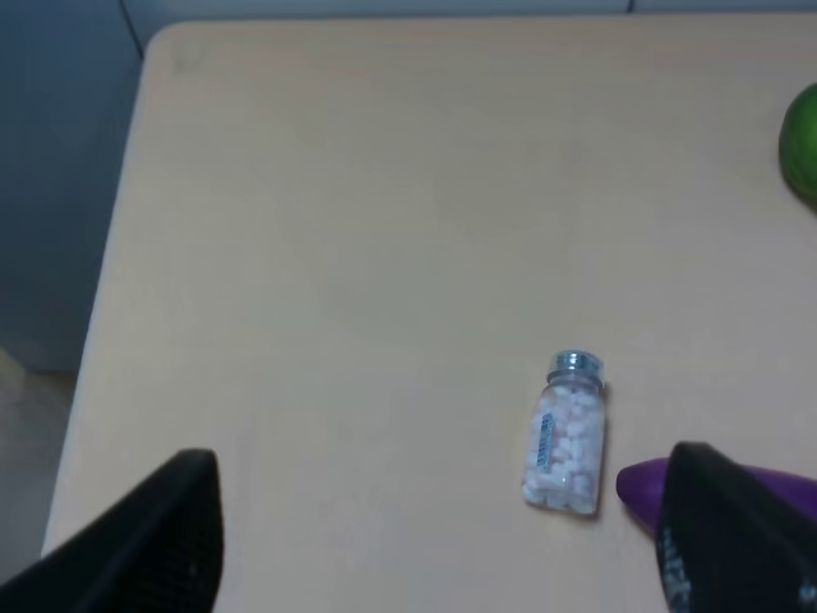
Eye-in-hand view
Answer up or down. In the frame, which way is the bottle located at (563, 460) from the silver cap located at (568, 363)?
down
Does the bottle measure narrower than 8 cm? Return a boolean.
true
